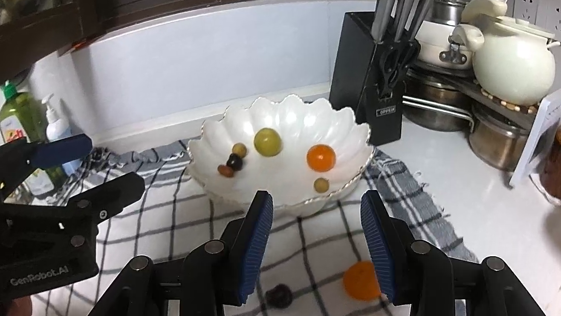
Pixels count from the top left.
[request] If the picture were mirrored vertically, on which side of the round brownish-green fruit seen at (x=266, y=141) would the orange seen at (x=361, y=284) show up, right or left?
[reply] right
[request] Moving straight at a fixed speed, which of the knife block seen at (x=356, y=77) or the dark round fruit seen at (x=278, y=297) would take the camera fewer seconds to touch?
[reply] the dark round fruit
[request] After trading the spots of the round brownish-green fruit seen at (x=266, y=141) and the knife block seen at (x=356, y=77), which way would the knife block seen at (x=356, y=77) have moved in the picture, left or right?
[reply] left
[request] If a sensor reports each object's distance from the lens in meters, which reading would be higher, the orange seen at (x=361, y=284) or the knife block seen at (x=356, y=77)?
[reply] the knife block
